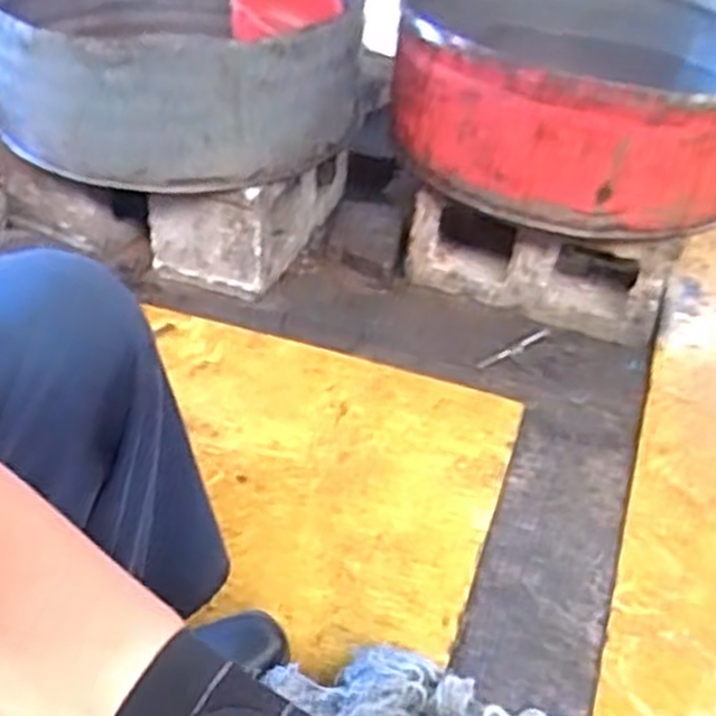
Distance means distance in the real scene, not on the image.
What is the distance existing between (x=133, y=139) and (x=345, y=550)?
610mm

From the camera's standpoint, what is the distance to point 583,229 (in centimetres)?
117.1

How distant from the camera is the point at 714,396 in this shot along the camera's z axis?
3.915 feet

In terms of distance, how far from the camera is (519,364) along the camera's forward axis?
1243mm

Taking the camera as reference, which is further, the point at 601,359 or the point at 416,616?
the point at 601,359

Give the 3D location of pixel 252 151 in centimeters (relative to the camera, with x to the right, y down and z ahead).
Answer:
(-14.2, -27.2, 120.3)

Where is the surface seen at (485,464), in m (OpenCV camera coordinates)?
(0.160, 0.137, 1.093)

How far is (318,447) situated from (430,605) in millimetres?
269

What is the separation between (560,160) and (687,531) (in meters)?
0.48

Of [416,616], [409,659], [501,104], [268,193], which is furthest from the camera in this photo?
[268,193]

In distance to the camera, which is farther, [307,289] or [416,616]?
[307,289]

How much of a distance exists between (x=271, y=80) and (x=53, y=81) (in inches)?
11.39

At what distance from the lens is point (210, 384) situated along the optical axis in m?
1.17

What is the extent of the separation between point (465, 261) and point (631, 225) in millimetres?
278

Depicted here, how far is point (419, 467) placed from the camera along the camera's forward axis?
1.08m

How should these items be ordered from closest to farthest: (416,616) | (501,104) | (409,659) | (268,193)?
(409,659)
(416,616)
(501,104)
(268,193)

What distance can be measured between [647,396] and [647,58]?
0.63 m

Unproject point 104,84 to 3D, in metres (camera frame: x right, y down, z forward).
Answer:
(-0.320, -0.340, 1.135)

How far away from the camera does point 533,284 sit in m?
1.31

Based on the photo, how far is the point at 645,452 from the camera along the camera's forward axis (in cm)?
111.4

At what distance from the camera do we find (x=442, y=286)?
53.57 inches

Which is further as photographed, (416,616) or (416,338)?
(416,338)

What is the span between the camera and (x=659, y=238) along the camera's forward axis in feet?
3.85
